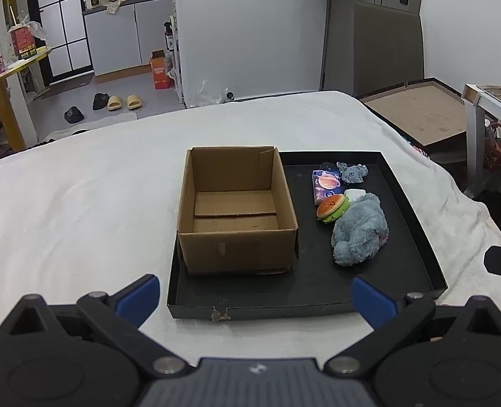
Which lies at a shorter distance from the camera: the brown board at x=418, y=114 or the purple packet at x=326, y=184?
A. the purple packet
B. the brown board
A
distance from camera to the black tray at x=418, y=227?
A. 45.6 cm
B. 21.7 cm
A
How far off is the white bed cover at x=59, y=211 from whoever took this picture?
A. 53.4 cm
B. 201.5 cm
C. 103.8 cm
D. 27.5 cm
A
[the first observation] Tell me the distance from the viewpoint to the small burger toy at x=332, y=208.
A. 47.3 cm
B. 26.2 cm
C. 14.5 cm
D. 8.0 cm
A
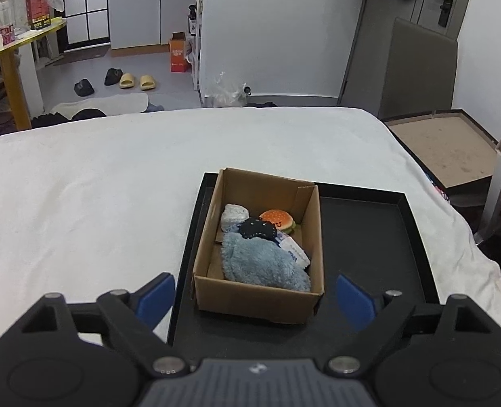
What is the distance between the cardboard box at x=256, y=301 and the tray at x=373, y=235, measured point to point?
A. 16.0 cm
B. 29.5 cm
B
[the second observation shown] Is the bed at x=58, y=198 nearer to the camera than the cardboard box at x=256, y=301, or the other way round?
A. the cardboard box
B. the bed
A
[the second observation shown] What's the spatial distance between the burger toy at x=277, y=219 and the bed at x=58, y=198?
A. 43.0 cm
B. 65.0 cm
A
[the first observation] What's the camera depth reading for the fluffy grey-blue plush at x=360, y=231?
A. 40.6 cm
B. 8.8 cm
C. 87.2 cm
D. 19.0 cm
A
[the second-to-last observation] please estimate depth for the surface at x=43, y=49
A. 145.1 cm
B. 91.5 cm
B
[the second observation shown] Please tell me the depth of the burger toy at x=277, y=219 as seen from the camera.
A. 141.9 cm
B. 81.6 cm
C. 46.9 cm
C
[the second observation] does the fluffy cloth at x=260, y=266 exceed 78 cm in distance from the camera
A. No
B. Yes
A
